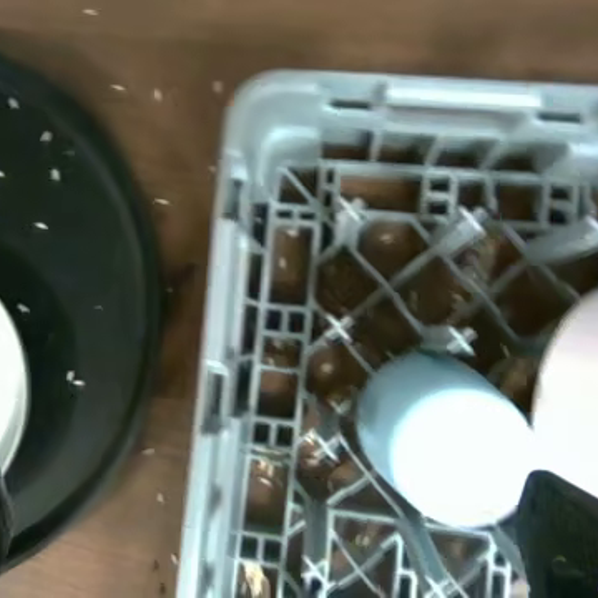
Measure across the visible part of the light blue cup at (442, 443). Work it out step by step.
True span: about 6.0 cm
Endpoints: (397, 494), (493, 386)
Apparent span = sqrt((493 - 397)^2 + (494 - 386)^2) = 144 px
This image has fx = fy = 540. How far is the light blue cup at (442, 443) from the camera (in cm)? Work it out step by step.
Depth = focal length * true span / apparent span = 540 * 6.0 / 144 = 22.5 cm
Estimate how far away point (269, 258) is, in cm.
33.0
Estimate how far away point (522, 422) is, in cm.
21.6
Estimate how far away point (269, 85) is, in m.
0.247
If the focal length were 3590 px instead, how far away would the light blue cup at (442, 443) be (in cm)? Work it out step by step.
Depth = focal length * true span / apparent span = 3590 * 6.0 / 144 = 149.6 cm
